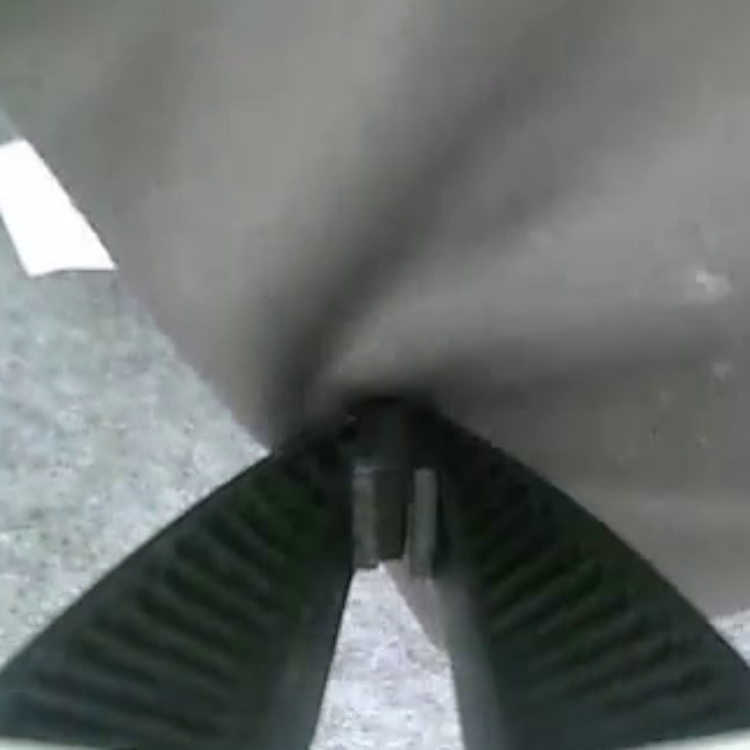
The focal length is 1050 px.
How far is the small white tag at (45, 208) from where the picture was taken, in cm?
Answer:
12.4
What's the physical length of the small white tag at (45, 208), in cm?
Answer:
1.8
